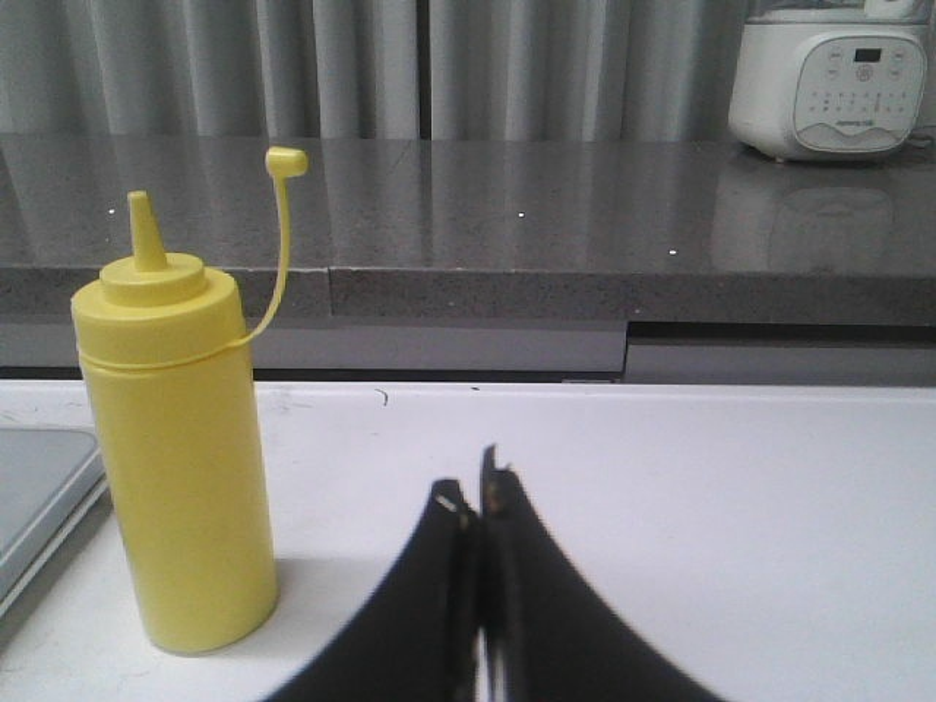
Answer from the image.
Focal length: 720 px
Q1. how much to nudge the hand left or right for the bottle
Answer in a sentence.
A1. Relative to the jaws, the side-to-side position of the bottle is 0.116m left.

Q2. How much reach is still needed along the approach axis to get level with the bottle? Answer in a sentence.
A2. Measured along the approach axis, the fingertips are short of the bottle by 0.149m.

